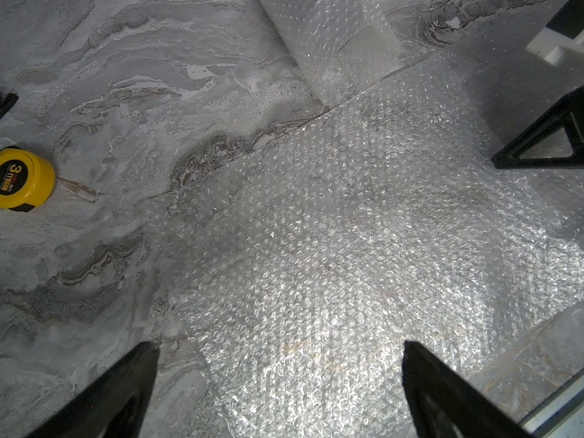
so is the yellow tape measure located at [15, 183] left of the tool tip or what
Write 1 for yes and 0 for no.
1
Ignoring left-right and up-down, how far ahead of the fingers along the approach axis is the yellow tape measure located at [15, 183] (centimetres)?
17.9 cm.
